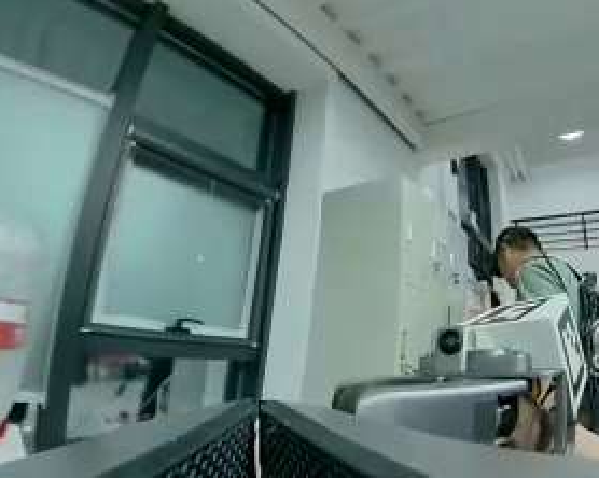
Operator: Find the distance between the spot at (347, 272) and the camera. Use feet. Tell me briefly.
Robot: 4.6 ft, roughly.
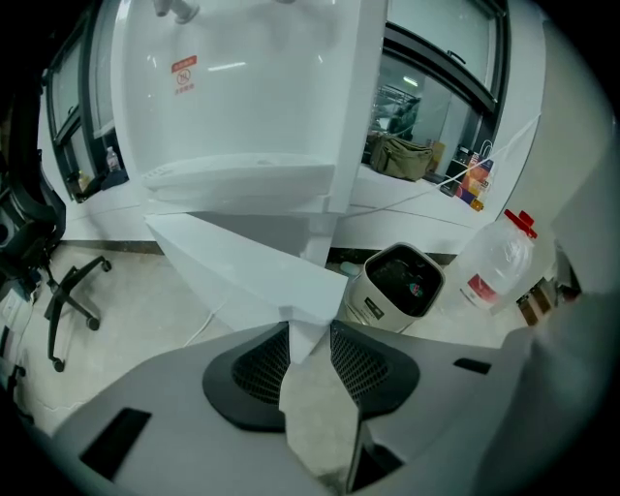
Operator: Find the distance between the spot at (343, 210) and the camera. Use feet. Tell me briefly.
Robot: 0.6 ft, roughly.
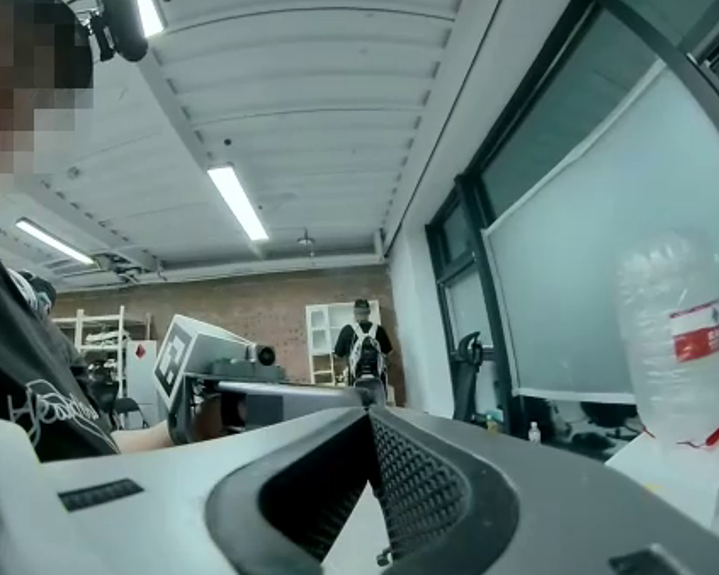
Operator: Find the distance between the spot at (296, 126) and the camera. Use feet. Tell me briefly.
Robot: 5.9 ft, roughly.
